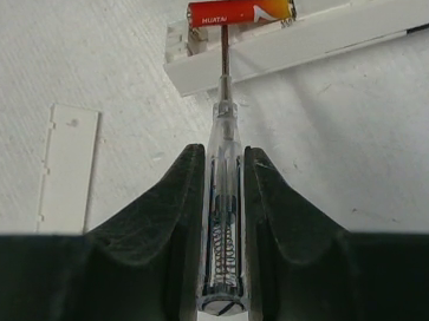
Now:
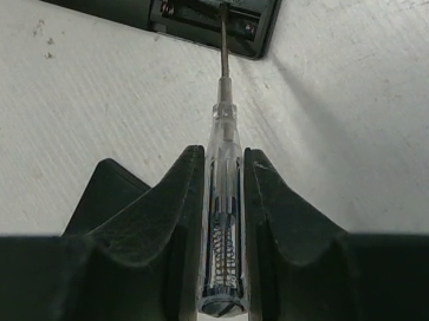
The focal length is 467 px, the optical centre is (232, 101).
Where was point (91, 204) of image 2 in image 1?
out of view
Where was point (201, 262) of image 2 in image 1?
on the gripper
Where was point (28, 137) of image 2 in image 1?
out of view
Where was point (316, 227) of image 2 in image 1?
on the gripper
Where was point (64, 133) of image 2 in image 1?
out of view
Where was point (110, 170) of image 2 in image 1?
out of view
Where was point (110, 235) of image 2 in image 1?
on the gripper
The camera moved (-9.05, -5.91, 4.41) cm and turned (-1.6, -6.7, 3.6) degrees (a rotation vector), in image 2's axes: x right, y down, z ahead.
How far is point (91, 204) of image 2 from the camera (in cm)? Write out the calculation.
Same point in image 1: out of view, so can't triangulate
Estimated depth ≈ 24.2 cm
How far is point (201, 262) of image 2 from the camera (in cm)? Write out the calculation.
Same point in image 1: it moves with the camera, so can't triangulate
Estimated depth ≈ 11.2 cm
